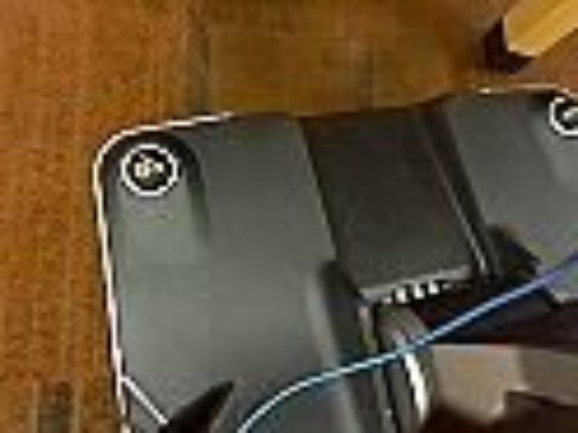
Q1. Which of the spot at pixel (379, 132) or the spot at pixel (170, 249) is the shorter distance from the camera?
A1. spot at pixel (170, 249)

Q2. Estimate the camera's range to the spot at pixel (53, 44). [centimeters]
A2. 73.9

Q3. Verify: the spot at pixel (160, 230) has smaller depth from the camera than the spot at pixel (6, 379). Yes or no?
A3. yes

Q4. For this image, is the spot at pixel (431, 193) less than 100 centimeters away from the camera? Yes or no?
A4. yes

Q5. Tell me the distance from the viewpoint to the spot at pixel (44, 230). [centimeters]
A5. 67.9

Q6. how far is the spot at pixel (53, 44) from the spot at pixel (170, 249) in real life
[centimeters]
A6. 53.5

